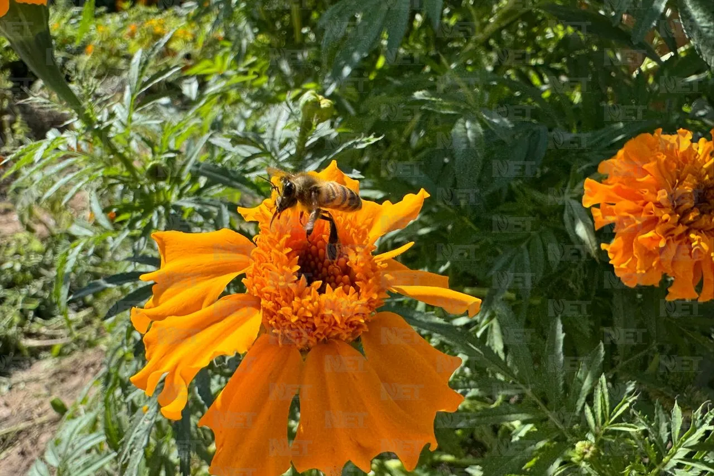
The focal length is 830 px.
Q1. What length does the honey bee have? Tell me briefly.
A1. Best guess, 14 mm.

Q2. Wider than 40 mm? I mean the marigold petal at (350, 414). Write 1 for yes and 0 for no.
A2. 0

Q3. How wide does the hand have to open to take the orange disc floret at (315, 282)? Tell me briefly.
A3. roughly 21 mm

